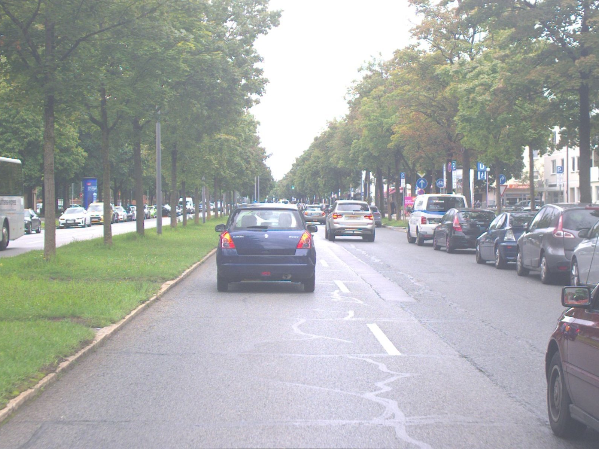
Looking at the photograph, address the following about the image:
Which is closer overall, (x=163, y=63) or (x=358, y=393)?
(x=358, y=393)

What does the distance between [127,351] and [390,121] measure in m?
66.5

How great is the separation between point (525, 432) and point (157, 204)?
32.9 metres

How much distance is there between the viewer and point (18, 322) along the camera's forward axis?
14596mm

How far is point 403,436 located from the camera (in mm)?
8549

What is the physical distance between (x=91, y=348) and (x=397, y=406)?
3.81 meters

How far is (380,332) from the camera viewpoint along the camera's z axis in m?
15.4

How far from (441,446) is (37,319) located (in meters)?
7.47

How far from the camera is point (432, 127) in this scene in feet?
197

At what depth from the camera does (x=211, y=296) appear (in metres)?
20.4

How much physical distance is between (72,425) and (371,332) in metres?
6.98

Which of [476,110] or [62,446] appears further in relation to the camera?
[476,110]

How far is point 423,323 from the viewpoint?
1648 cm

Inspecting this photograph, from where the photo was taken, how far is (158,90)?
32695mm

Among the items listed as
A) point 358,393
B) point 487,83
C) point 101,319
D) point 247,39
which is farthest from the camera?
point 247,39

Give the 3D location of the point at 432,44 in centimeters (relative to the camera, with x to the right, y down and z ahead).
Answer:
(548, -738, 5306)

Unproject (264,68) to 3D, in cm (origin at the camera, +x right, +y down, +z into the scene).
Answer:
(-109, -483, 3996)

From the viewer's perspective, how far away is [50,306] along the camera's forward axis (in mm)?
15448

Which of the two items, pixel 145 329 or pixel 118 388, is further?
pixel 145 329

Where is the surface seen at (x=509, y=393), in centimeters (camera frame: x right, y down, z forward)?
(173, 139, 1062)

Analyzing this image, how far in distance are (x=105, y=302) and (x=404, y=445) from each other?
846 centimetres

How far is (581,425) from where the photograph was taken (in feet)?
25.7

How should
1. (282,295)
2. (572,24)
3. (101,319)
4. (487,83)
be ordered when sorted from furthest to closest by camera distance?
(487,83), (572,24), (282,295), (101,319)
